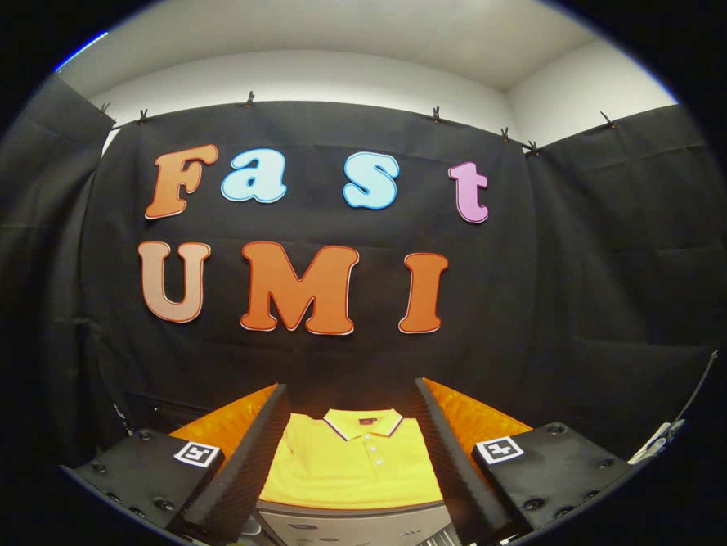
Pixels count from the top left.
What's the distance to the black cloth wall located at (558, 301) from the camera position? Around 88.2 centimetres
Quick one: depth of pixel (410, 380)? Around 90.1 centimetres
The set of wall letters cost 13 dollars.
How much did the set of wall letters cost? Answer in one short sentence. The set of wall letters cost 13 dollars.
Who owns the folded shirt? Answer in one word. Unknown
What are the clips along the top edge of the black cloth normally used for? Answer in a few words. Holding fabric in place
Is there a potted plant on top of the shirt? No, there is no potted plant on the shirt.
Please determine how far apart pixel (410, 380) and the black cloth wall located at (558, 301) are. Around 72.9 centimetres
